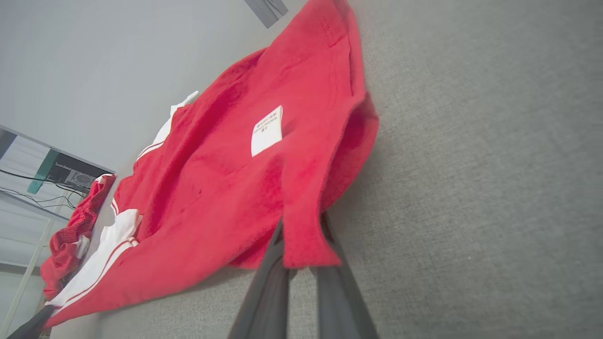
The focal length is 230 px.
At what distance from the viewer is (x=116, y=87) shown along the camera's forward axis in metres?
0.65

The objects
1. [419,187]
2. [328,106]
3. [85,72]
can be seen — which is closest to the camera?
[419,187]

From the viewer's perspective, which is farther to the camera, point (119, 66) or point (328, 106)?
point (119, 66)

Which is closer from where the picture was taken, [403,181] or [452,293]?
[452,293]

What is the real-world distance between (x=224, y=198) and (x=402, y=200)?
4.76 inches

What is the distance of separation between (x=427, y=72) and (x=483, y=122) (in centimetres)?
4.8

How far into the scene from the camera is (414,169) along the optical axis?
12.0 cm

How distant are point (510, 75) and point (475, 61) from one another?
0.068ft

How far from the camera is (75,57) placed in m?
0.56

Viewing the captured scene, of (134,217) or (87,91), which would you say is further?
(87,91)

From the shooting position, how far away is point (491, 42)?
0.12 metres

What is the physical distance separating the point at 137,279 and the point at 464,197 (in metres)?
0.26

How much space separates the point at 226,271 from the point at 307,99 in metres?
0.14

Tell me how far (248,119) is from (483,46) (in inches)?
6.95

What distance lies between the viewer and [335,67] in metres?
0.18

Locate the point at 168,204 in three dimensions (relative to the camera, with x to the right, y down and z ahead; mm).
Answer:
(-142, 39, 251)

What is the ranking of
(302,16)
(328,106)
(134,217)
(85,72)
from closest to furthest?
(328,106) < (302,16) < (134,217) < (85,72)

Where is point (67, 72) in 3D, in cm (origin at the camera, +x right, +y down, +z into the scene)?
(-61.9, -25.7, 59.0)

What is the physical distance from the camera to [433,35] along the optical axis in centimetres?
14.8

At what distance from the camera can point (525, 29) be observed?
114 mm

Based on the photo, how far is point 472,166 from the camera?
10.5 centimetres

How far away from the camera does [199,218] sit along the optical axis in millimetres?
187

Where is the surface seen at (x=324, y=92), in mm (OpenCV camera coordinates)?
(18, -56, 170)
